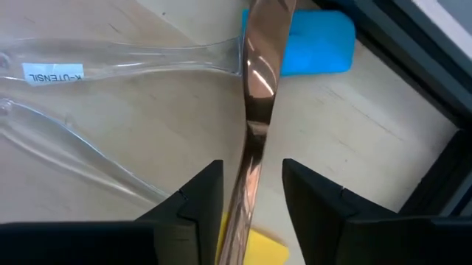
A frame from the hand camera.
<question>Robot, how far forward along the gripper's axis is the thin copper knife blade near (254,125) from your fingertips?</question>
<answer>Roughly 0.5 in.</answer>
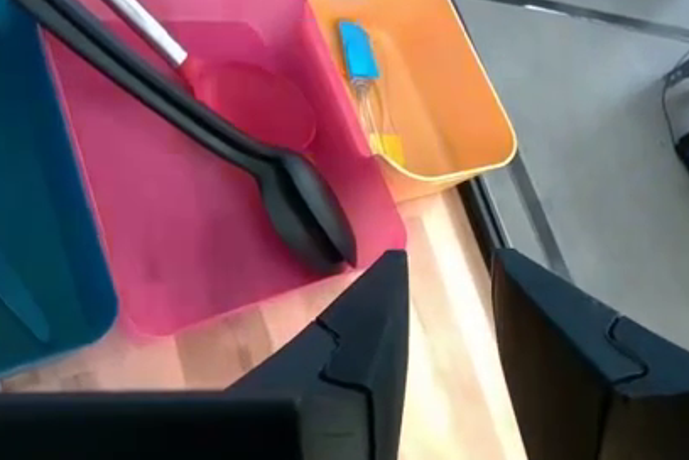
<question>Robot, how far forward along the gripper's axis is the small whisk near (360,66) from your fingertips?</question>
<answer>Roughly 15.7 in.</answer>
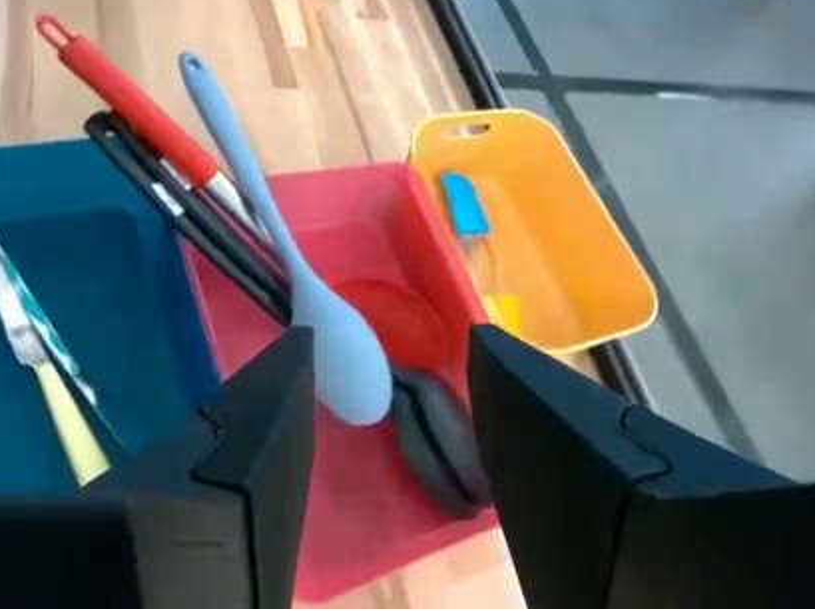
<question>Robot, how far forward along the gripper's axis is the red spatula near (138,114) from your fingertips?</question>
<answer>Roughly 11.4 in.</answer>
